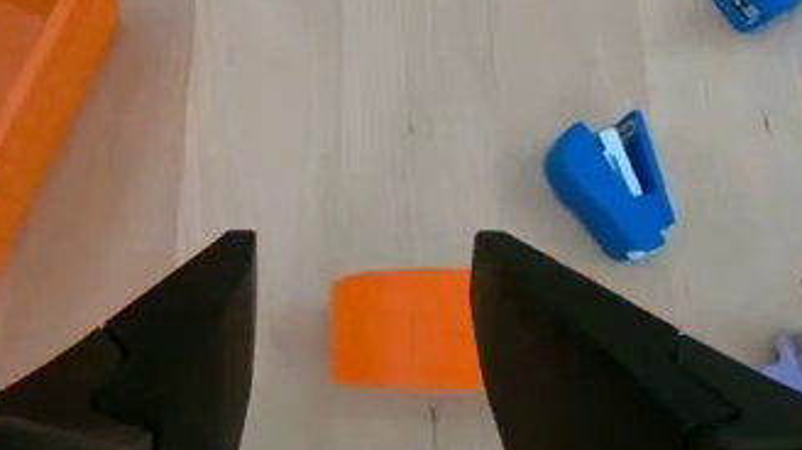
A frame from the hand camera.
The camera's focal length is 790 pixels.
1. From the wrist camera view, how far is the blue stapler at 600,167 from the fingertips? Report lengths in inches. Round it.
About 5 inches from the blue stapler at 600,167.
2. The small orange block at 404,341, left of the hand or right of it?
The answer is right.
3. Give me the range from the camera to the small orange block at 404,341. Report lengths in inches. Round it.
Close to 6 inches.
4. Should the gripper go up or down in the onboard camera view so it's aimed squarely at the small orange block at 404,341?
Camera frame says down.
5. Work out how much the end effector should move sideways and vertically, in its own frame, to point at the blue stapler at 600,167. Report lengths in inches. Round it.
Shift 3 inches right and 1 inch down.
